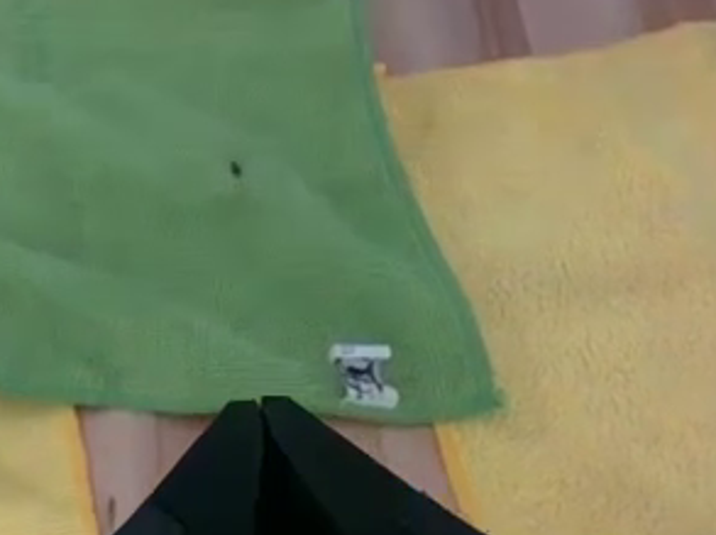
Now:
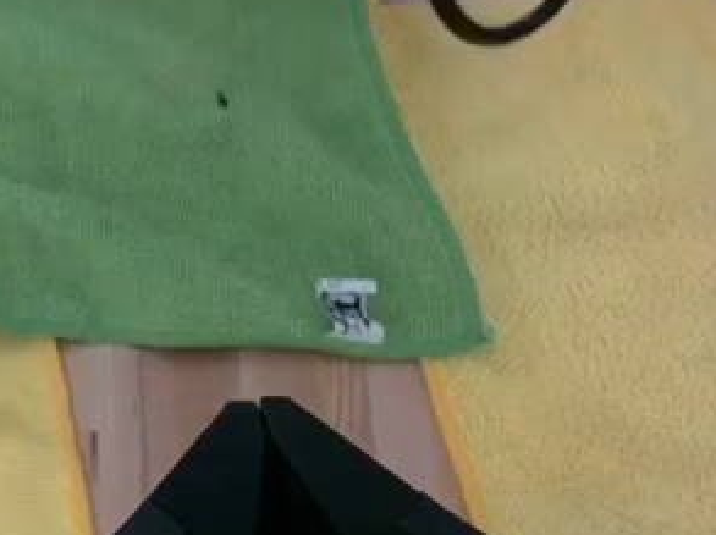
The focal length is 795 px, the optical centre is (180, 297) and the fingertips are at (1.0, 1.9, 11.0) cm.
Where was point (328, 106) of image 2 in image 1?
[339, 173]
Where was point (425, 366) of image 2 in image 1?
[439, 432]
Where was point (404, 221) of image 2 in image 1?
[415, 285]
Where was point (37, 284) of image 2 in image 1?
[56, 352]
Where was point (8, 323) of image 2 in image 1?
[27, 391]
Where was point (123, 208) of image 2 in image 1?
[138, 276]
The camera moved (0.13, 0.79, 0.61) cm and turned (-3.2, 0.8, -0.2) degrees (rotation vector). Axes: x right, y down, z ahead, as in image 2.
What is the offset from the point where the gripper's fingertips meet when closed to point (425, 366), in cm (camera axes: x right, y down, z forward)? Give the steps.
In image 1: (439, 432)
Lens distortion: small
With the camera's turn undone = (439, 432) rotated by (3.2, -0.8, 0.2) degrees = (424, 387)
Shift in y = 387 − 366 = 21 px
Pixels from centre = 387 − 297 = 90 px
Depth = (focal length × move down − pixels from centre × move ahead) ÷ shift = (795 × 0.79 − 90 × 0.61) ÷ 21 = (628.05 − 54.9) ÷ 21 = 573.15 ÷ 21 = 27.3 cm
Right of the camera = (x − centre x) × depth ÷ focal length = (425 − 180) × 27.3 ÷ 795 = 8.4 cm
Down from the camera = (y − centre y) × depth ÷ focal length = (366 − 297) × 27.3 ÷ 795 = 2.4 cm
Offset = (right, down, depth) − fingertips = (8.4, 2.4, 27.3) − (1.0, 1.9, 11.0) = (7.4, 0.5, 16.3) cm
Between the fingers? no
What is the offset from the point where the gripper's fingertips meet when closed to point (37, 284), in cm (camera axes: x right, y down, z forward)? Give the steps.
In image 1: (56, 352)
Lens distortion: small
With the camera's turn undone = (56, 352) rotated by (3.2, -0.8, 0.2) degrees = (45, 307)
Shift in y = 307 − 284 = 23 px
Pixels from centre = 307 − 297 = 10 px
Depth = (focal length × move down − pixels from centre × move ahead) ÷ shift = (795 × 0.79 − 10 × 0.61) ÷ 23 = (628.05 − 6.1) ÷ 23 = 621.95 ÷ 23 = 27.0 cm
Right of the camera = (x − centre x) × depth ÷ focal length = (37 − 180) × 27.0 ÷ 795 = -4.9 cm
Down from the camera = (y − centre y) × depth ÷ focal length = (284 − 297) × 27.0 ÷ 795 = -0.4 cm
Offset = (right, down, depth) − fingertips = (-4.9, -0.4, 27.0) − (1.0, 1.9, 11.0) = (-5.9, -2.3, 16.0) cm
Between the fingers? no
